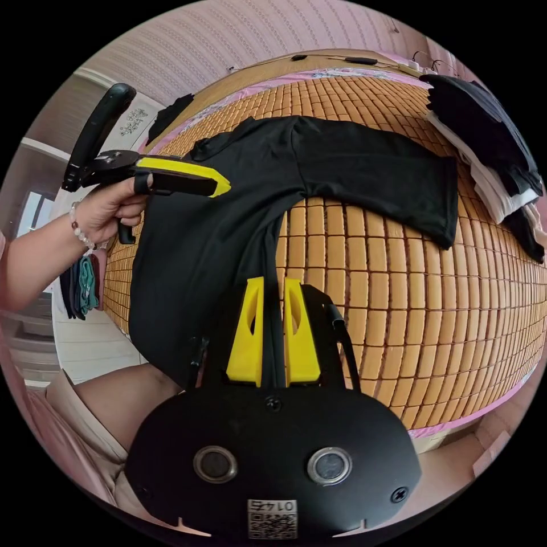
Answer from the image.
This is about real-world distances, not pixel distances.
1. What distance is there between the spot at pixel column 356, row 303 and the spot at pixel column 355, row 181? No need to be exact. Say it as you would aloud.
Seventeen centimetres.
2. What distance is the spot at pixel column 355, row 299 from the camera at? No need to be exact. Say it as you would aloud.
Eighteen centimetres.
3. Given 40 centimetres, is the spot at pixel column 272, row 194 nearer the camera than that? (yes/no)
Yes.
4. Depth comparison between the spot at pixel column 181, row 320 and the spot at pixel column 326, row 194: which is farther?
The spot at pixel column 181, row 320.
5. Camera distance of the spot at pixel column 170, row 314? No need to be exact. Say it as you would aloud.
Twenty-nine centimetres.
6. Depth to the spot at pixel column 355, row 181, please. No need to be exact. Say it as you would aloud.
Nineteen centimetres.
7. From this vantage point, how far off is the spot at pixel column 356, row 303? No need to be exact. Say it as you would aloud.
Eighteen centimetres.
